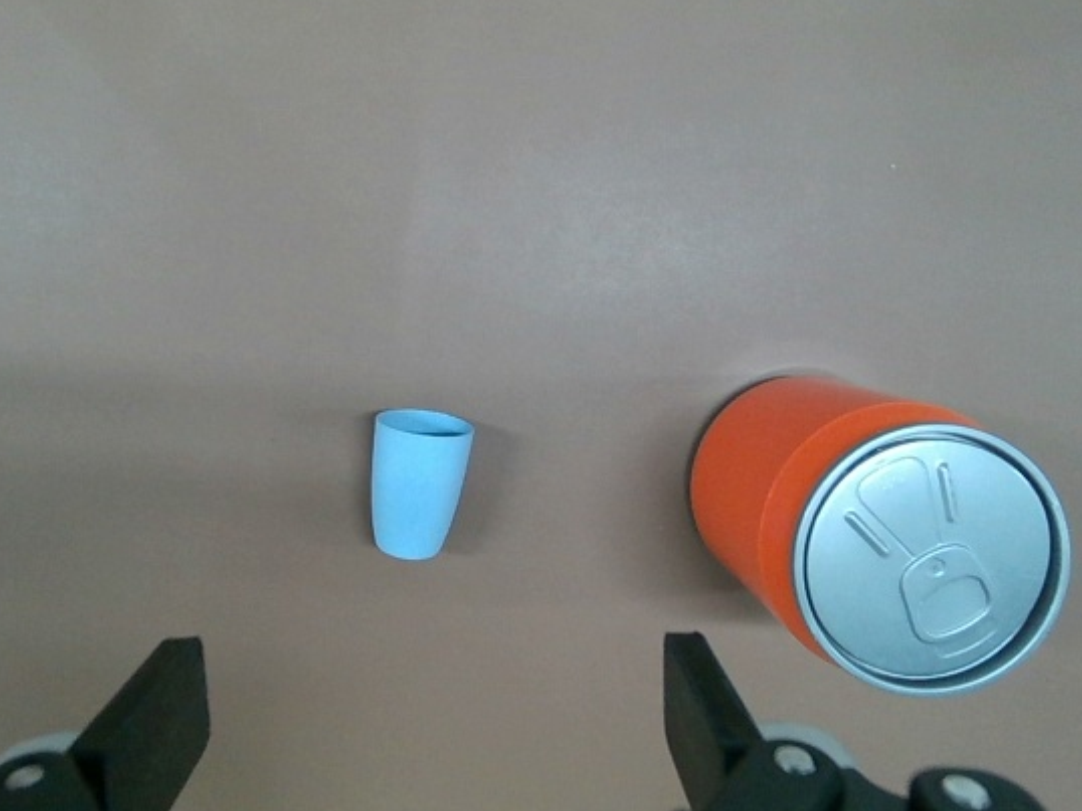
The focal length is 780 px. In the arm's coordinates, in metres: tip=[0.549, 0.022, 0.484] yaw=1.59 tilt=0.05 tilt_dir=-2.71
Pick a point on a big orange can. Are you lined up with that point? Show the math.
Big orange can: pixel (865, 522)
Spot straight below the gripper: (481, 394)
Offset right in the image ≈ 0.231 m
Offset up in the image ≈ -0.056 m
Image right, in the arm's axes = (cos(yaw), sin(yaw)) = (cos(1.59), sin(1.59)) = (-0.019, 1.000)
Image up, in the arm's axes = (-sin(yaw), cos(yaw)) = (-1.000, -0.019)
Move = offset right × image right + offset up × image up = 0.231 × (-0.019, 1.000) + (-0.056) × (-1.000, -0.019) = (0.052, 0.232) m
Target = tip + move = (0.549, 0.022) + (0.052, 0.232) = (0.601, 0.254) m
Distance to move = √(0.052² + 0.232²) = 0.238 m
Lined up (within 0.02 m)? 0.238 ≥ 0.02, so no
